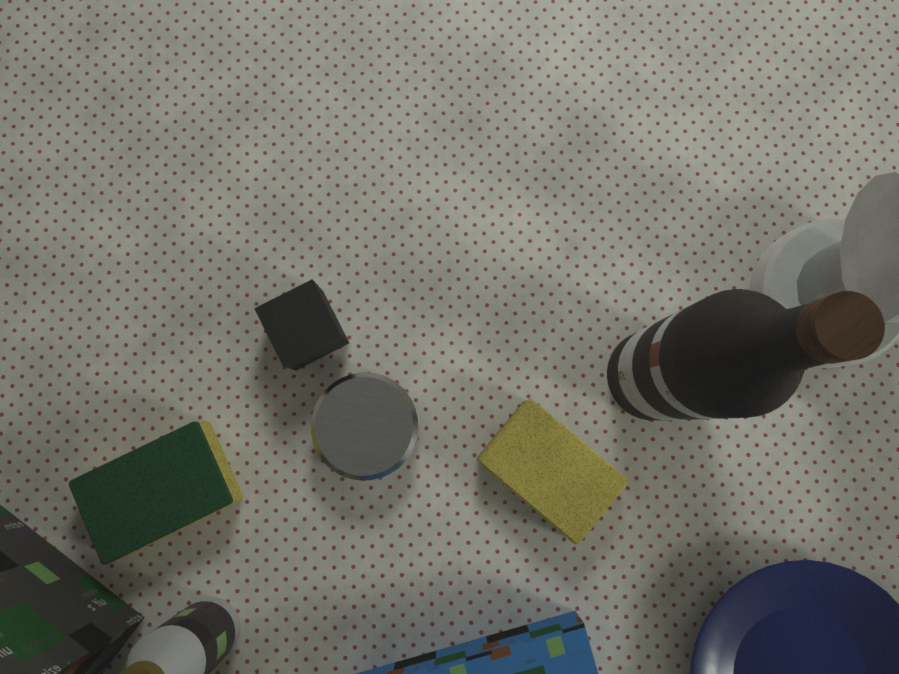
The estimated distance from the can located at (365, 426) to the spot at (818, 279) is 36.5 cm.
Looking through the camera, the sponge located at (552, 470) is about 56.5 cm away.
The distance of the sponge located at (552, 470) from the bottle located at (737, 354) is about 21.8 cm.
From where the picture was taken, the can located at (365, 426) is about 56.8 cm away.
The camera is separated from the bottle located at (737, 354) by 38.2 cm.
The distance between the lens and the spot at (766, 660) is 57.7 cm.
